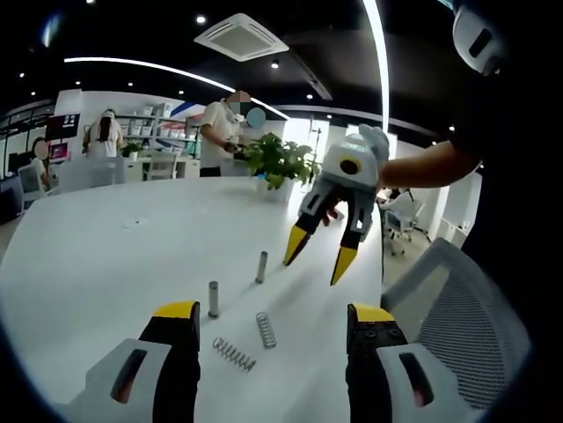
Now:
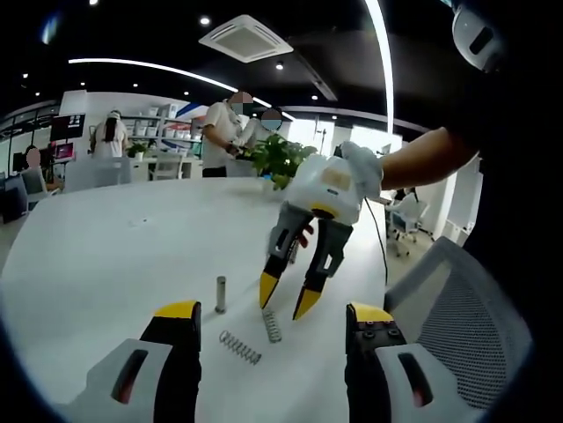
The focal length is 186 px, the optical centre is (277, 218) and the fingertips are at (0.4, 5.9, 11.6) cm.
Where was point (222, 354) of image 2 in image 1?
[216, 360]
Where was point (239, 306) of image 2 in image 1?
[233, 310]
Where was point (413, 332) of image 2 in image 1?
[412, 333]
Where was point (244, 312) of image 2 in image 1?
[237, 317]
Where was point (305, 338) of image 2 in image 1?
[302, 341]
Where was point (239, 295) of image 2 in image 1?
[233, 299]
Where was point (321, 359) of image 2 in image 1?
[319, 361]
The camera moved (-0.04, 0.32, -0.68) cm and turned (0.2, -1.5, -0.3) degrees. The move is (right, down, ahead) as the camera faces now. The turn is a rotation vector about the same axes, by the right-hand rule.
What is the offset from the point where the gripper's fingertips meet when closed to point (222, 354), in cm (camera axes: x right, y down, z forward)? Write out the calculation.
Match in image 1: (216, 360)
Lens distortion: too large to triangulate
Estimated depth ≈ 16.2 cm
Right of the camera ≈ -6.2 cm
Down from the camera ≈ 15.2 cm
From the fingertips = (right, down, depth) − fingertips = (-6.2, 15.2, 16.2) − (0.4, 5.9, 11.6) = (-6.6, 9.3, 4.6) cm
Between the fingers? no
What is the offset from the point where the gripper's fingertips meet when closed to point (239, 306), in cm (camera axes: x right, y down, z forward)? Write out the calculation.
Match in image 1: (233, 310)
Lens distortion: too large to triangulate
Estimated depth ≈ 24.5 cm
Right of the camera ≈ -5.4 cm
Down from the camera ≈ 12.6 cm
From the fingertips = (right, down, depth) − fingertips = (-5.4, 12.6, 24.5) − (0.4, 5.9, 11.6) = (-5.8, 6.7, 12.9) cm
Between the fingers? no
